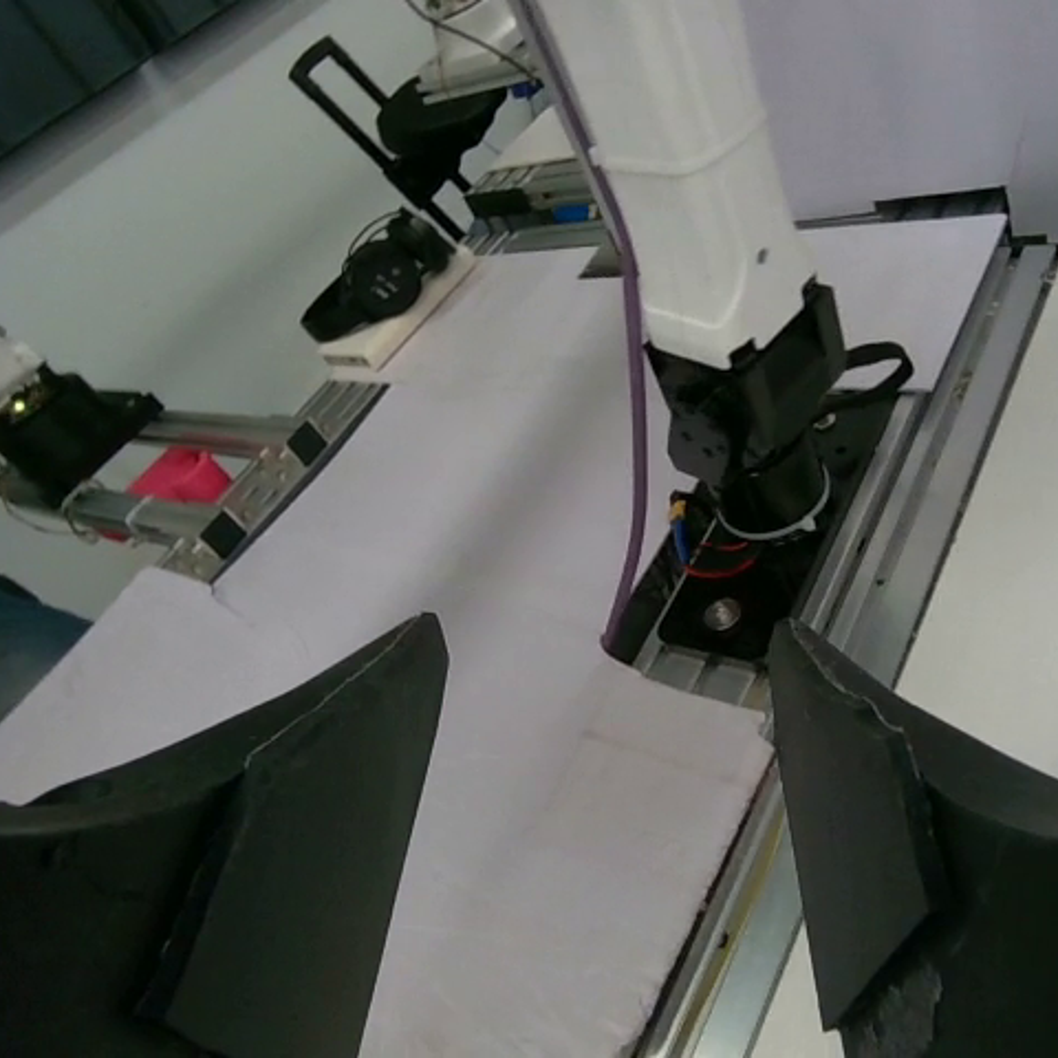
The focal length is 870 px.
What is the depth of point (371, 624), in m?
0.584
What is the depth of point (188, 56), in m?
2.022
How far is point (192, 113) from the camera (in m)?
2.052
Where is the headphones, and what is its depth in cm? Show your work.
Pixel: (404, 252)
Opposite edges: (319, 340), (429, 223)
Span in the image = √((429 − 319)² + (340 − 223)²) = 161 px
True span ≈ 16.0 cm
Distance from the camera = focal length × true span / span in the image = 870 × 16.0 / 161 = 86.5 cm
